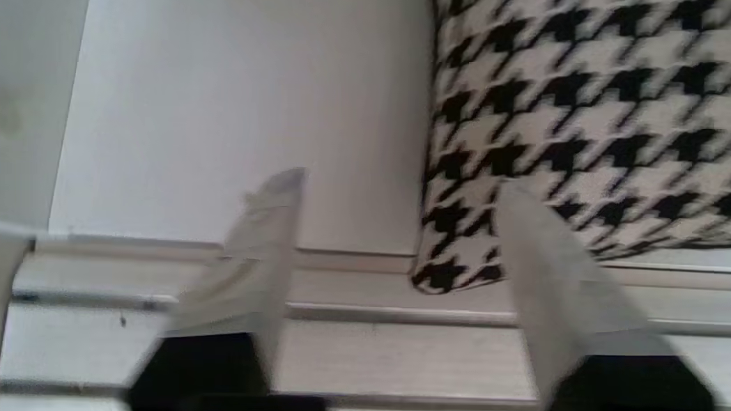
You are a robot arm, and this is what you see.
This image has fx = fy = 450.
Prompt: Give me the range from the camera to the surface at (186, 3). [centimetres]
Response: 23.2 cm

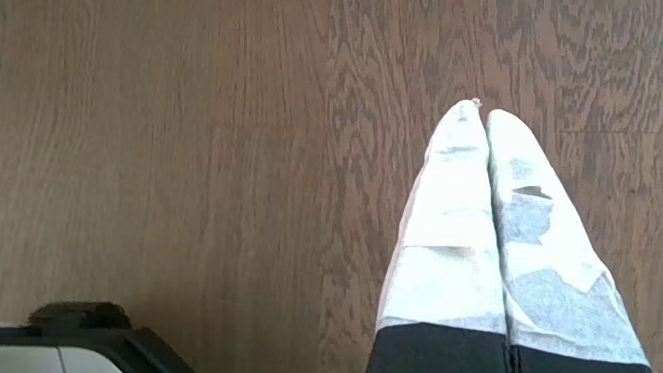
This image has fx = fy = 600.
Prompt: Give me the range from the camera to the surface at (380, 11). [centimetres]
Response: 66.8 cm

